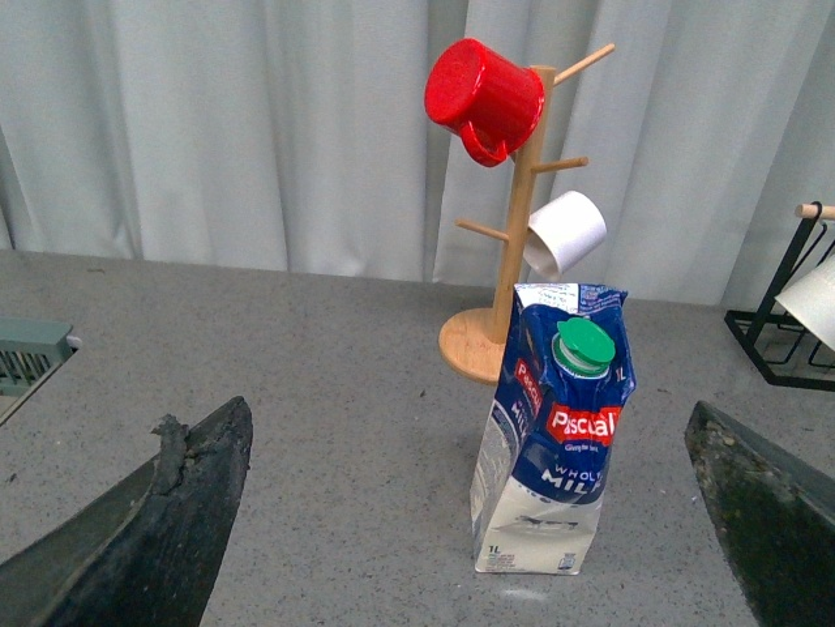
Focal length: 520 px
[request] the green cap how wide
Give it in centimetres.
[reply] 3 centimetres.
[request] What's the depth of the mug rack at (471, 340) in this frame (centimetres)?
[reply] 59 centimetres.
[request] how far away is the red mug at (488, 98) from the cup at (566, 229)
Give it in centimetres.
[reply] 17 centimetres.
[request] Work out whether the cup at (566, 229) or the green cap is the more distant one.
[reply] The cup.
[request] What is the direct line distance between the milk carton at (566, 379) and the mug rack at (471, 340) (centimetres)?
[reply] 32 centimetres.
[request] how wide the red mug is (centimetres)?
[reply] 9 centimetres.
